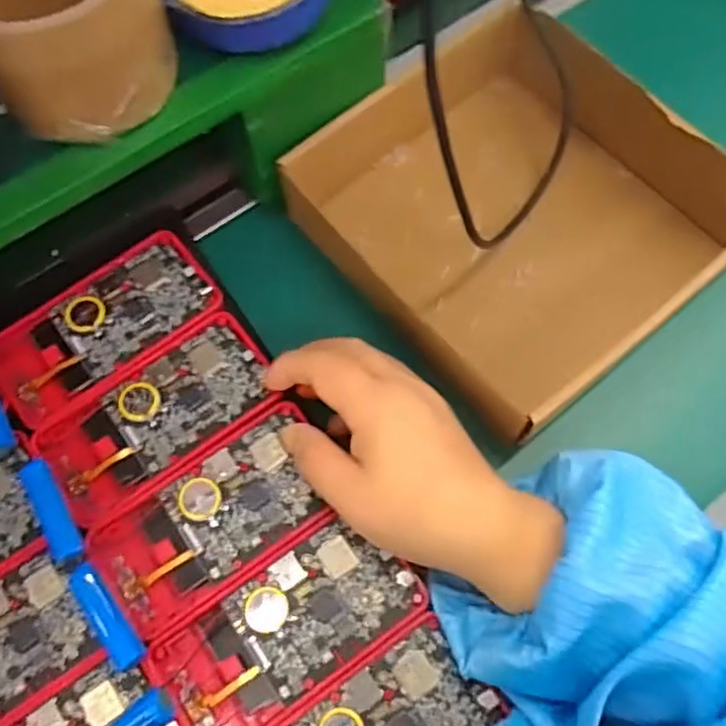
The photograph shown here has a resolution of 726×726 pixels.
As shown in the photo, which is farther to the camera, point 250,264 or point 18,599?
point 250,264

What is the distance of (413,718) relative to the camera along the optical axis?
30.2 cm

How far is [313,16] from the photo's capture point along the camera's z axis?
0.329 meters

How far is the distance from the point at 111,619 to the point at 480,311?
250mm

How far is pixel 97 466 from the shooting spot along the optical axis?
346mm

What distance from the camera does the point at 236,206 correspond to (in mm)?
434

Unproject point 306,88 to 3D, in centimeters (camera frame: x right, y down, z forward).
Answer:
(-2.9, -14.2, 35.3)

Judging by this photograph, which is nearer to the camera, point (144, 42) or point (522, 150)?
point (144, 42)

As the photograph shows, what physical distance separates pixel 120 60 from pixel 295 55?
3.51 inches

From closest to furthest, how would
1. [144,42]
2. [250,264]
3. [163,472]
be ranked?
[144,42], [163,472], [250,264]

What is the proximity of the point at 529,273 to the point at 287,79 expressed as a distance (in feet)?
0.575

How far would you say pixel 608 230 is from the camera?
1.350 feet

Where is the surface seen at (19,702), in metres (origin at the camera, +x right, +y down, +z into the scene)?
(-0.156, 0.154, 0.309)

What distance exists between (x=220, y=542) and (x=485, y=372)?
6.51 inches

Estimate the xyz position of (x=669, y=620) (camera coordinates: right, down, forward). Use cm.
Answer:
(12.3, 10.3, 27.3)

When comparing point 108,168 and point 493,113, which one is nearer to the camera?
point 108,168

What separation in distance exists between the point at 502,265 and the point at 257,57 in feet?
0.590

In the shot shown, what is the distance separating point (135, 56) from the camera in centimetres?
29.2

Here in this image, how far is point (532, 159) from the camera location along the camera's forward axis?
0.434 metres

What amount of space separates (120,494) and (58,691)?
91 millimetres

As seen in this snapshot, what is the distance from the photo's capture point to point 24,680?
31.2cm

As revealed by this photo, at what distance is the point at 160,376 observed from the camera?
0.364 meters

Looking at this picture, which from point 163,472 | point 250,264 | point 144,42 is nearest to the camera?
point 144,42
